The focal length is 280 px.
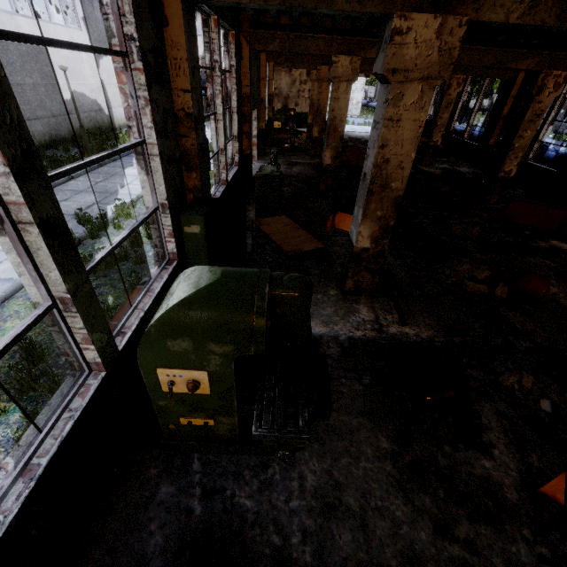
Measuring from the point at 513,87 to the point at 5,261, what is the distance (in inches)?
786

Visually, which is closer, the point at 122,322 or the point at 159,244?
the point at 122,322

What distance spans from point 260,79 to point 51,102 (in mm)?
10158

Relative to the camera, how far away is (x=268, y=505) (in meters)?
2.66

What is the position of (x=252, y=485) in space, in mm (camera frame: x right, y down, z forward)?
(-300, 1986, 2781)

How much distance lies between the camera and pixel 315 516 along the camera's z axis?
2.61 metres

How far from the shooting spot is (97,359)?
246cm

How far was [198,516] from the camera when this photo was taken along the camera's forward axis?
2566mm

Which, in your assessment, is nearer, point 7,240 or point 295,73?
point 7,240

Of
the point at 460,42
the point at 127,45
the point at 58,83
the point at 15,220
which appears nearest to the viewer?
the point at 15,220

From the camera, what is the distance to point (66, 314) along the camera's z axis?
85.4 inches

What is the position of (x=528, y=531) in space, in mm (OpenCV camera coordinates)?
(2263, 2288, 2619)

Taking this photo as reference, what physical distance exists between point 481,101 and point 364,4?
58.9 ft

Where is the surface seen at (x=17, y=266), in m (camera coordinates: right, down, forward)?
(-1.80, -0.12, 1.92)

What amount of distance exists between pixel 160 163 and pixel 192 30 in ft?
5.70

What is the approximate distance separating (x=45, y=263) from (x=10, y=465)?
1.40m

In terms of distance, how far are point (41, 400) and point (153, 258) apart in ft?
11.3

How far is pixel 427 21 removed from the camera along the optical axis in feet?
10.3

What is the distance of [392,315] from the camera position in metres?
4.99

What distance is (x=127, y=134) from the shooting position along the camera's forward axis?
1678cm

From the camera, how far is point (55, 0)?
2136cm

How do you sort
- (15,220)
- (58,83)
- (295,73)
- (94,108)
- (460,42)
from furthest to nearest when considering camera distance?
(295,73), (94,108), (58,83), (460,42), (15,220)

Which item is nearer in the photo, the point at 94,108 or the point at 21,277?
the point at 21,277
